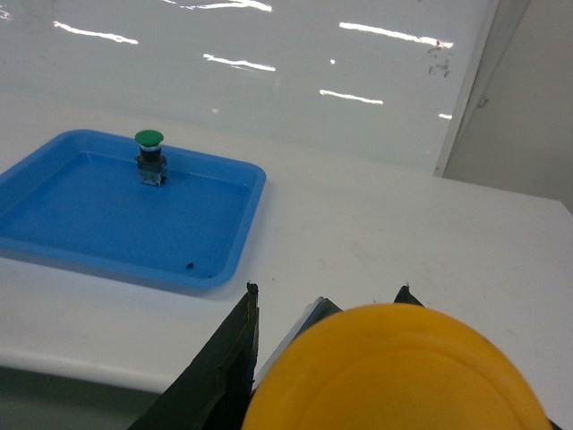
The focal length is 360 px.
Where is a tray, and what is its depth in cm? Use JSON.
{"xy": [185, 239], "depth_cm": 46.1}
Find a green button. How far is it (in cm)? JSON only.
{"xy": [148, 138], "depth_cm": 49.1}
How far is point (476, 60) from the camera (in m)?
0.653
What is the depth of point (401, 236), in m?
0.555
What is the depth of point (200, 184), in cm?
55.5
